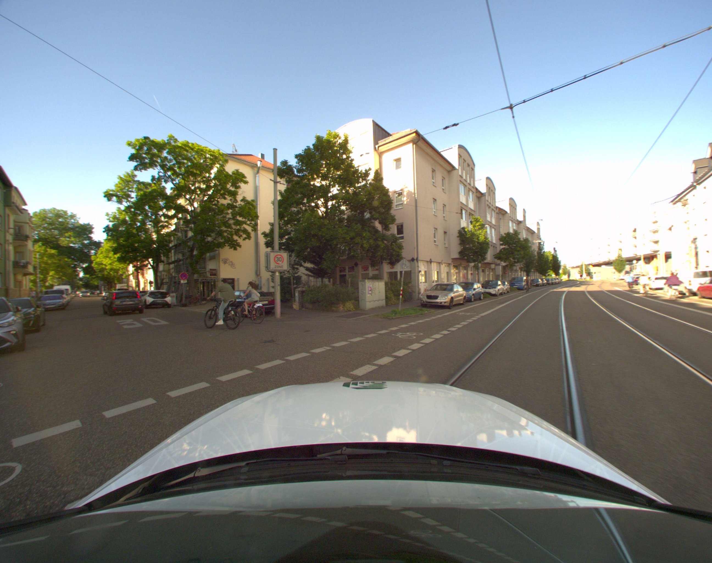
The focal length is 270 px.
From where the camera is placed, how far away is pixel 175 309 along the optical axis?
66.4 feet

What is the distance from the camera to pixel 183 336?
854cm

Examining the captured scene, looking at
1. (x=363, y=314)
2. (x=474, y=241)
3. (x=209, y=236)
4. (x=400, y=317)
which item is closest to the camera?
(x=400, y=317)

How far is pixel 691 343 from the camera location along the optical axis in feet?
18.8

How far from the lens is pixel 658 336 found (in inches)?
257

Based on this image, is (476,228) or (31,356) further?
(476,228)

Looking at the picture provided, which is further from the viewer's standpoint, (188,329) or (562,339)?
(188,329)

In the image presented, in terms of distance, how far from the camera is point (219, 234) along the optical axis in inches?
870

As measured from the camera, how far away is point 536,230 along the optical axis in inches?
2578

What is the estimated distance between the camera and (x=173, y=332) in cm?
909

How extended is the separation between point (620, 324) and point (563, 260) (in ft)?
272

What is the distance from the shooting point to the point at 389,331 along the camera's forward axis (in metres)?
8.24

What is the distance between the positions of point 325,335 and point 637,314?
11.6 meters

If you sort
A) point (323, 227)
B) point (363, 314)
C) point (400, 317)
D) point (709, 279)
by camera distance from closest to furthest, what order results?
1. point (400, 317)
2. point (363, 314)
3. point (323, 227)
4. point (709, 279)

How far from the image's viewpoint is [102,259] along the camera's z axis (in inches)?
2399

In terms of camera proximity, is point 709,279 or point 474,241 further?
point 474,241

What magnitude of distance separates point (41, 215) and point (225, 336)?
11226 centimetres

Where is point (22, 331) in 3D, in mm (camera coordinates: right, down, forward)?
(-8841, 1318, 6962)

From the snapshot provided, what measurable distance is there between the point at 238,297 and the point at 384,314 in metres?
6.53

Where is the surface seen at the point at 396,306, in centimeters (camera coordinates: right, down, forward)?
(216, 158, 1609)

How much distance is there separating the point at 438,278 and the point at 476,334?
18.5m

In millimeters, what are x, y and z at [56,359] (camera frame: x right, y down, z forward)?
(-7103, 1828, 6224)

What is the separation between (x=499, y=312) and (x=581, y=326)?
391 centimetres
